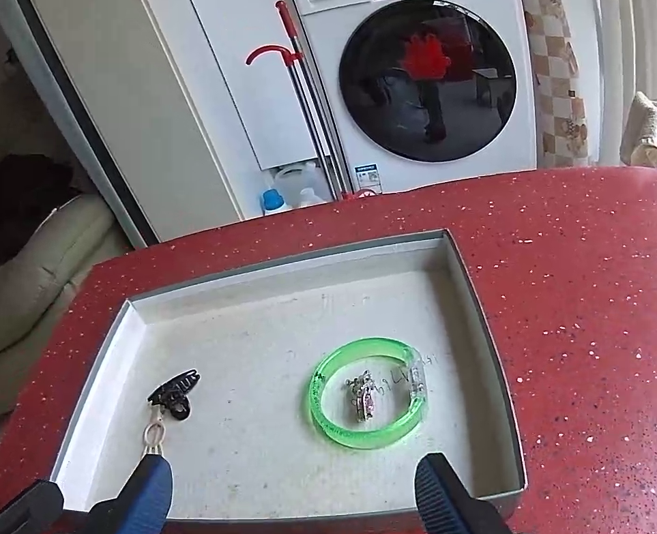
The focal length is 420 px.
- Quick one: the point at (289, 144) nearer the lens than the point at (269, 366)? (Y/N)
- N.
- quick q: the point at (197, 416) farther from cam than the point at (580, 85)? (Y/N)
- N.
- Is the point at (483, 448) more than 10 centimetres from where the picture was taken? (Y/N)
- Y.
